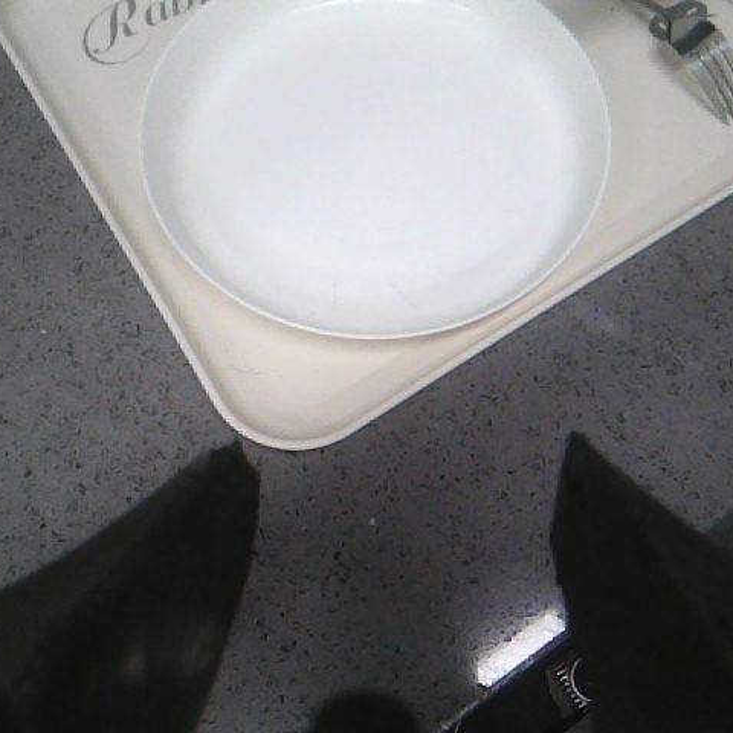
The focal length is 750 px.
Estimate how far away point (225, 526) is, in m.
0.106
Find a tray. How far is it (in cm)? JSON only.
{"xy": [293, 390], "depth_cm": 27.5}
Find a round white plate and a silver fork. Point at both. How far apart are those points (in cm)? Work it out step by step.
Round white plate: at (376, 168), depth: about 31.1 cm
Silver fork: at (681, 23), depth: about 32.9 cm
Offset in the image plane: about 14.8 cm
Depth offset = 32.9 - 31.1 = 1.8 cm
Distance = sqrt(offset in the image plane^2 + depth offset^2) = sqrt(14.8^2 + 1.8^2) = 14.9 cm
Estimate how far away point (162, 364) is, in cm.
28.0
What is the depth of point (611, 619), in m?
0.097
